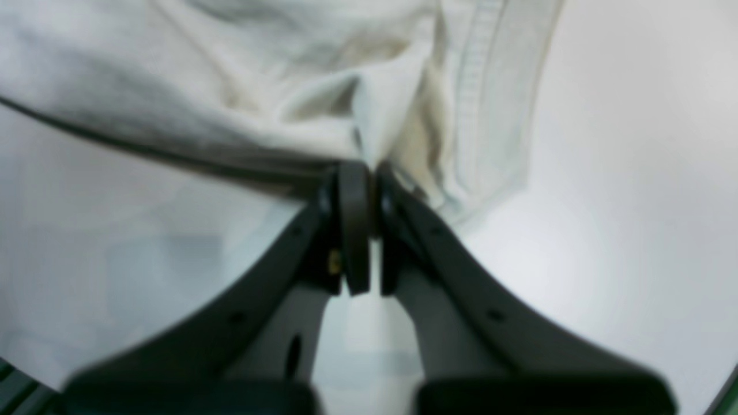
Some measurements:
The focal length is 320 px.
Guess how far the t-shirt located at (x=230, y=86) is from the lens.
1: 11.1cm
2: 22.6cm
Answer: 1: 11.1cm
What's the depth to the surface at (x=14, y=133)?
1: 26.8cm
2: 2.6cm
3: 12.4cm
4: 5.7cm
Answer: 3: 12.4cm
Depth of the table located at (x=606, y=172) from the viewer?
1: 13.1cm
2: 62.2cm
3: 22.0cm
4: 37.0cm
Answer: 1: 13.1cm
